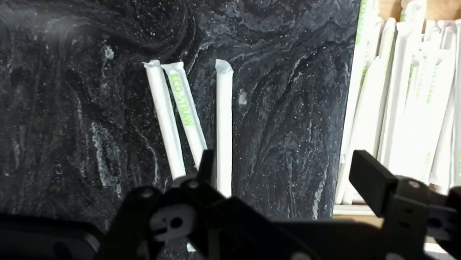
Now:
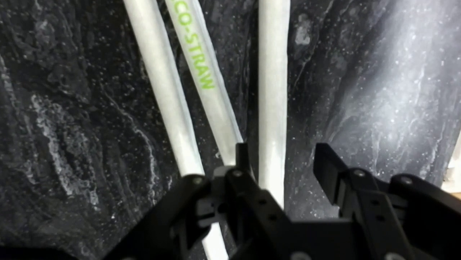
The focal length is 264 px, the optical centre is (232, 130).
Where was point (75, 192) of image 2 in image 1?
[107, 184]
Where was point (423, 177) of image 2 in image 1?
[321, 190]
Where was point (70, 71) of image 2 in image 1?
[115, 110]
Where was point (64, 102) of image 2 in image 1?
[109, 127]
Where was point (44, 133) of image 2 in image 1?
[95, 145]
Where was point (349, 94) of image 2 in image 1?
[271, 134]
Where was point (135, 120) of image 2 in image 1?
[148, 141]
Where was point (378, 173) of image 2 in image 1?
[293, 184]
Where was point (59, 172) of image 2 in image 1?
[100, 170]
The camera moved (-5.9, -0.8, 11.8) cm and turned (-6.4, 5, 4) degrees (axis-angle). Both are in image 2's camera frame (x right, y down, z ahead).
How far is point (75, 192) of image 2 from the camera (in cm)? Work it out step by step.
Same point in image 1: (107, 184)
Lens distortion: small
Corrected for the turn = (107, 184) rotated by (6.4, -5, -4) degrees = (83, 165)
Shift in y = 165 - 192 = -27 px
Pixels from centre = 165 - 130 = 35 px
Depth = (focal length · move down - pixels from centre · move ahead) / shift = (264 · (-0.8) - 35 · 11.8) / (-27) = (-211.2 - 413) / (-27) = -624.2 / (-27) = 23.1 cm
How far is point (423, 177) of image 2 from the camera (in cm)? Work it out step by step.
Same point in image 1: (321, 190)
Lens distortion: small
Corrected for the turn = (321, 190) rotated by (6.4, -5, -4) degrees = (297, 153)
Shift in x = 297 - 423 = -126 px
Pixels from centre = 297 - 232 = 65 px
Depth = (focal length · move right - pixels from centre · move ahead) / shift = (264 · (-5.9) - 65 · 11.8) / (-126) = (-1557.6 - 767) / (-126) = -2324.6 / (-126) = 18.4 cm
